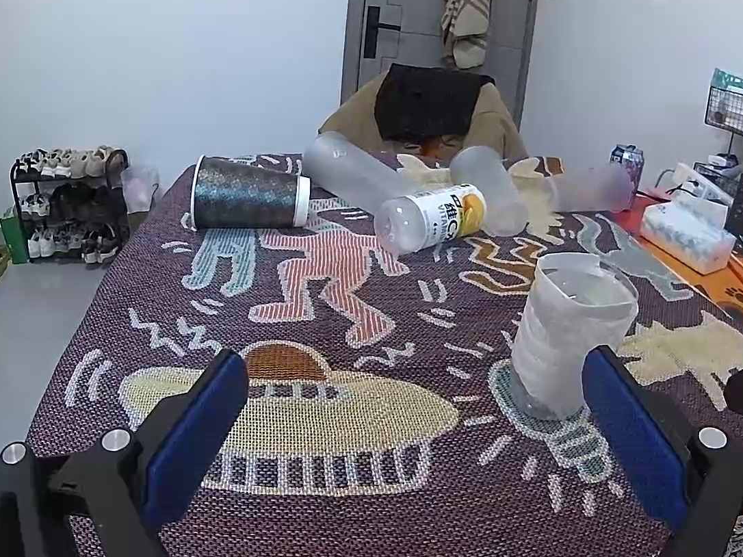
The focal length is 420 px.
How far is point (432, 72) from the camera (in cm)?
116.9
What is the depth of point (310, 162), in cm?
58.2
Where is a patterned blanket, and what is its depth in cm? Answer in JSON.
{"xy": [384, 495], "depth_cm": 20.4}
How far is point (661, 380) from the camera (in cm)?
30.1
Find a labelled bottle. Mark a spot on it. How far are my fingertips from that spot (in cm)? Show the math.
Where the fingertips would meet: at (412, 343), depth ≈ 13.1 cm
Labelled bottle: at (411, 223), depth ≈ 44.2 cm
Forward = object depth - fingertip depth = 44.2 - 13.1 = 31.1 cm
Right of the fingertips ≈ -0.1 cm
Down from the fingertips ≈ -4.6 cm
Straight-line distance = √(forward² + right² + down²) = √(31.1² + (-0.1)² + (-4.6)²) = 31.4 cm
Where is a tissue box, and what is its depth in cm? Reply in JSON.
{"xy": [685, 232], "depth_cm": 52.3}
